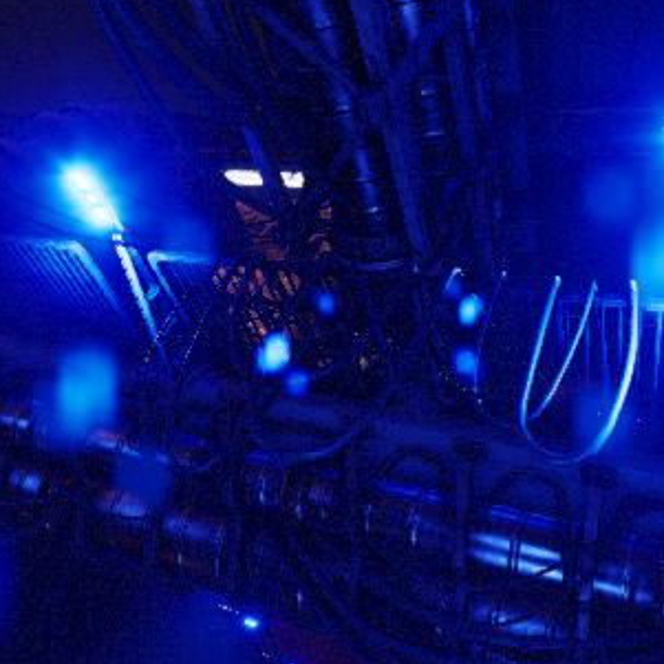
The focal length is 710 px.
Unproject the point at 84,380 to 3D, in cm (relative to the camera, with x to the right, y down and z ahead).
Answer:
(-400, 80, 1194)

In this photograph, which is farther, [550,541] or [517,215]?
[517,215]

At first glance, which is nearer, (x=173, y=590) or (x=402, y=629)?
(x=402, y=629)

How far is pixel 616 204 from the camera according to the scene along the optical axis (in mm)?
13124

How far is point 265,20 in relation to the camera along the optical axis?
24.0ft

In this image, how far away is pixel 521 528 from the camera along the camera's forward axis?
8.47 m

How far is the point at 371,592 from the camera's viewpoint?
9656mm

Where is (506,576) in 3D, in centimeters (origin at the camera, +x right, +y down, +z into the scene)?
(218, 303, 860)

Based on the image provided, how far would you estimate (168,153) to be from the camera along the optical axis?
1098 inches

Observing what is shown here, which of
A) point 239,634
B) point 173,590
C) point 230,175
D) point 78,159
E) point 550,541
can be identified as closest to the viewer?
point 550,541

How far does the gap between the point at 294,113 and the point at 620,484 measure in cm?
571

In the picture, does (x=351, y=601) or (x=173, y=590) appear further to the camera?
(x=173, y=590)

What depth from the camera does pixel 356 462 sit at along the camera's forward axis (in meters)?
9.06

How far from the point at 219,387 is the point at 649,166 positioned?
8.50 metres

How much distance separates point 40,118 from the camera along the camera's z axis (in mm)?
24557

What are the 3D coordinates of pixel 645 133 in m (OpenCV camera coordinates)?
(5.43, -3.42, 11.78)

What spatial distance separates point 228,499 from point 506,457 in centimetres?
412

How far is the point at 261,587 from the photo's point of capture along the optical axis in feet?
34.6

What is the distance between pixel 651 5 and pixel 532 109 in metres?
2.36

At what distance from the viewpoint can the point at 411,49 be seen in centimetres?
805

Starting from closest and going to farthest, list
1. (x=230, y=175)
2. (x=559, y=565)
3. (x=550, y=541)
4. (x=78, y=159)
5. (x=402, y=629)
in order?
(x=559, y=565)
(x=550, y=541)
(x=402, y=629)
(x=78, y=159)
(x=230, y=175)

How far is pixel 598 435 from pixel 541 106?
27.1 feet

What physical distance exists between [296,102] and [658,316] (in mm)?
4741
